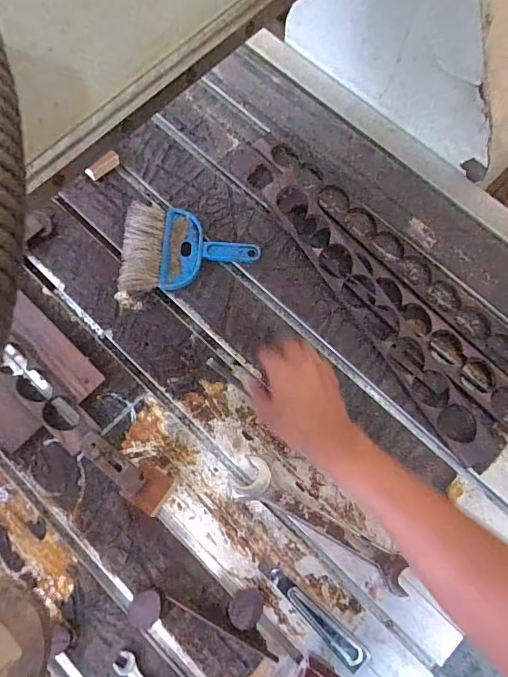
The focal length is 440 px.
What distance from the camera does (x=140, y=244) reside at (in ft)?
2.02

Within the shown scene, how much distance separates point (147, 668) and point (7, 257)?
54.3cm

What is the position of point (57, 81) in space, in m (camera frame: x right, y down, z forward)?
(-0.114, -0.147, 0.265)

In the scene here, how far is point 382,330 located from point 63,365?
42.5 cm

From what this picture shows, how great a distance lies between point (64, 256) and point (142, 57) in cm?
39.4

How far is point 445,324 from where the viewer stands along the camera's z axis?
582mm

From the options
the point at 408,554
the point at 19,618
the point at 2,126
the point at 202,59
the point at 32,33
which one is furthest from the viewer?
the point at 408,554

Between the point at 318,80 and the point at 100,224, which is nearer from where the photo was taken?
the point at 100,224

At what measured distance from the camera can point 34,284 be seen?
0.61 m

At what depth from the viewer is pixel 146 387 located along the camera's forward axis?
0.57m

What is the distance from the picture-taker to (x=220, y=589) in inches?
19.20

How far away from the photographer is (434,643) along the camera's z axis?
47.5 cm

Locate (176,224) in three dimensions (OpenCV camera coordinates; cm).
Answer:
(-11.3, -16.0, 64.0)

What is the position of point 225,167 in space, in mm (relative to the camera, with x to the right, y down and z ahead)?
(-44, -256, 689)

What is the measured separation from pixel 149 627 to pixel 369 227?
0.59 meters

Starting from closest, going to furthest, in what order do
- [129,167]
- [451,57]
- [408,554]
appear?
[408,554] → [451,57] → [129,167]

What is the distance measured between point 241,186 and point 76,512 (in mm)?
511

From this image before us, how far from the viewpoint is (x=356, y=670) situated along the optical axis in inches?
18.08

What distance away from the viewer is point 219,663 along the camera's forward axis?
1.517 feet

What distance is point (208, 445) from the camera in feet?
1.80

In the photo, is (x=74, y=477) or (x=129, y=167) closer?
(x=74, y=477)

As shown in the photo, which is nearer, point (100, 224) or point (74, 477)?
point (74, 477)

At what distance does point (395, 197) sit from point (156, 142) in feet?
1.22
